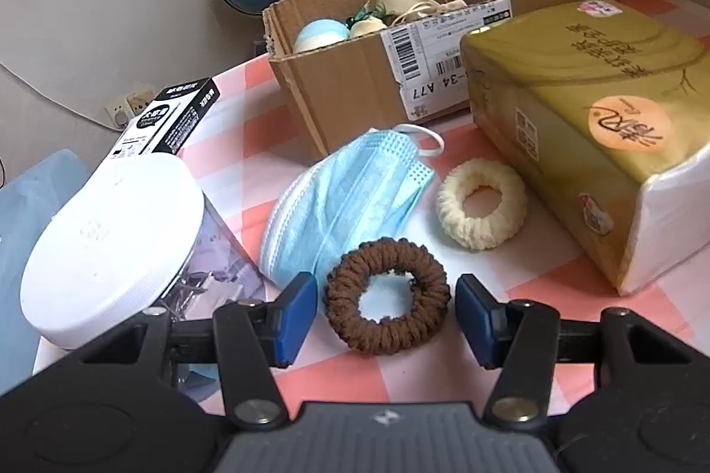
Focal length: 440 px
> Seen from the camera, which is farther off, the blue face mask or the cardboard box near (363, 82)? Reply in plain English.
Of the blue face mask and the cardboard box near (363, 82), the more remote from the camera is the cardboard box.
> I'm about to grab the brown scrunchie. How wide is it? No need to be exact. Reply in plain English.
The width across the brown scrunchie works out to 46 mm.
